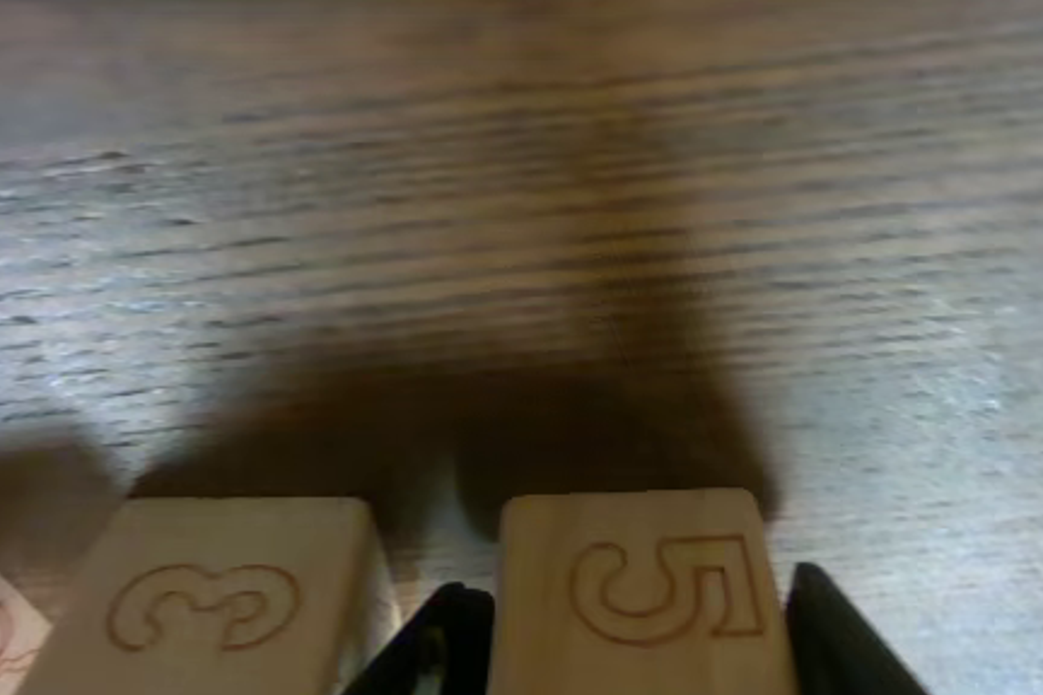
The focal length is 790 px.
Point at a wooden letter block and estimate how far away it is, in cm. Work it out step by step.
Location: (643, 679)
Edge pixels: (496, 634), (785, 634)
Apparent size = 785 − 496 = 289 px
Actual size ≈ 2.9 cm
Depth = focal length × actual size ÷ apparent size = 790 × 2.9 ÷ 289 = 7.9 cm
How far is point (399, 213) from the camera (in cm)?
7.1
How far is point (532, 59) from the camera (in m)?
0.063
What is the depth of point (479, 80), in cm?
6.4
